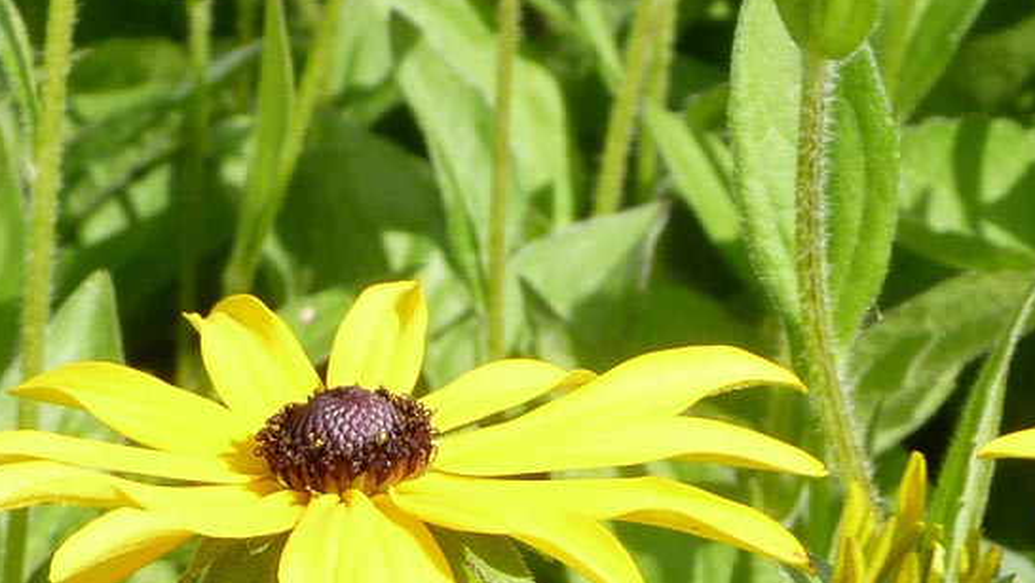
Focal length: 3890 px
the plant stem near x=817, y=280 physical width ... 0.3 centimetres
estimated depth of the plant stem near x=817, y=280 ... 34.5 centimetres
